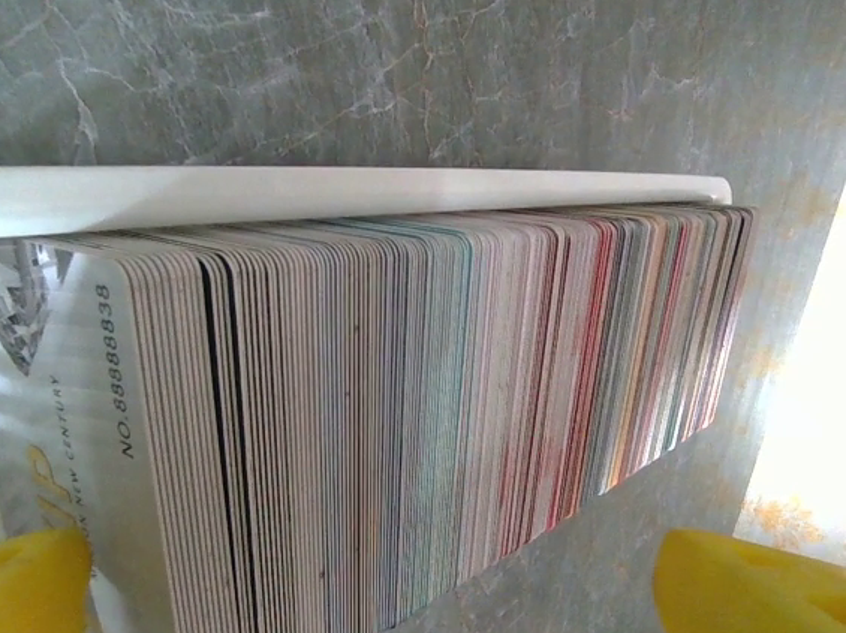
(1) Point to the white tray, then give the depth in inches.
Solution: (307, 192), 3.8 in
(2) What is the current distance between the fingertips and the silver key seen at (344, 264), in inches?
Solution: No silver key in view, so I can't say.
